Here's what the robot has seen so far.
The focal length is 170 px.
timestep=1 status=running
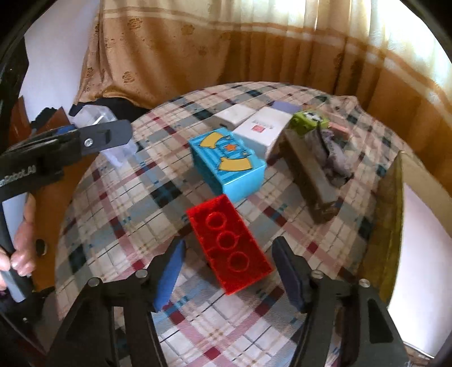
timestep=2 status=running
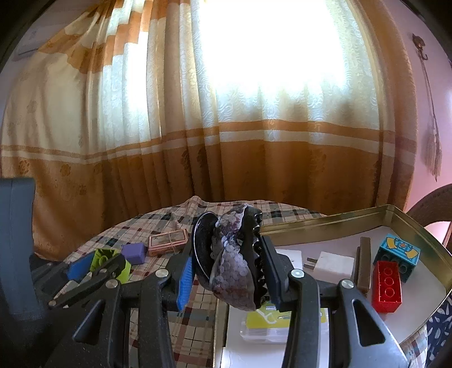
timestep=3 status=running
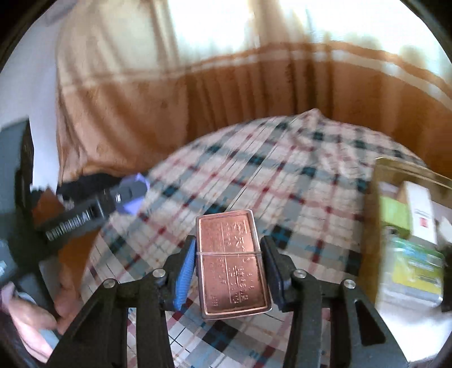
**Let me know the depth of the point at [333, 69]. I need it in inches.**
12.9in

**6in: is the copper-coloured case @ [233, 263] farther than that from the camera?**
nope

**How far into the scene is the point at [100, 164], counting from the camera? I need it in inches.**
31.0in

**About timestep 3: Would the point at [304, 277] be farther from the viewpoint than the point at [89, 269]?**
nope

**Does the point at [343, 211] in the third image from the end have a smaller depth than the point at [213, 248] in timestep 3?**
nope

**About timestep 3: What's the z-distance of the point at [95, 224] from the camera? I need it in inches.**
3.3in

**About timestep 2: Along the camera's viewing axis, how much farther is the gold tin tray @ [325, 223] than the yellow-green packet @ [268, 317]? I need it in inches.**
4.0in

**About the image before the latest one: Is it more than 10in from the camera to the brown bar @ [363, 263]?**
nope

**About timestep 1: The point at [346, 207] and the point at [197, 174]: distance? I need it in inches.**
5.8in

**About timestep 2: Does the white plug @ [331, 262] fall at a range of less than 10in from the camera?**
yep

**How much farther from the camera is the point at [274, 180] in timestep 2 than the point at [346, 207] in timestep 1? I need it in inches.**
15.1in

